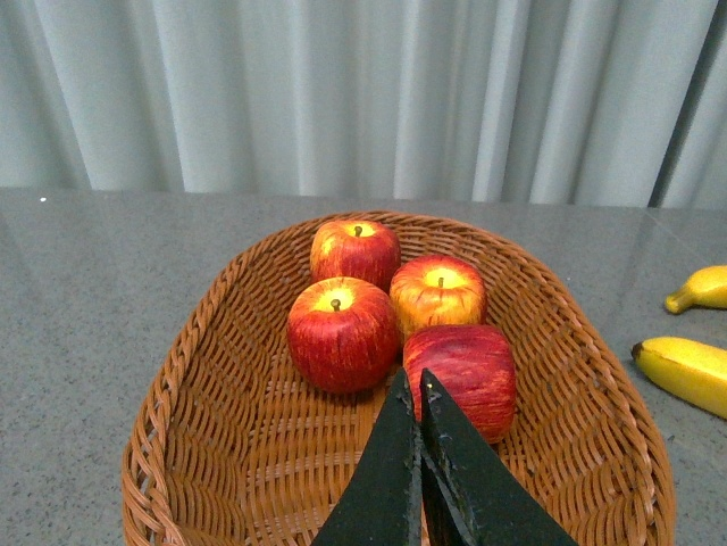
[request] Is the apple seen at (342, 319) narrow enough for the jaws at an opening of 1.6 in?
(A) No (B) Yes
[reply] A
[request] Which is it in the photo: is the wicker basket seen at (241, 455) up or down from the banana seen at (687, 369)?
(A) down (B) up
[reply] A
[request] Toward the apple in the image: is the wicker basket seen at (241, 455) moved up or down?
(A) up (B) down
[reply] A
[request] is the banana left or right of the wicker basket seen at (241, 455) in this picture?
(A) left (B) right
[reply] B
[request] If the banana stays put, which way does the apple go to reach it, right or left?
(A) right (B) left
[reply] A
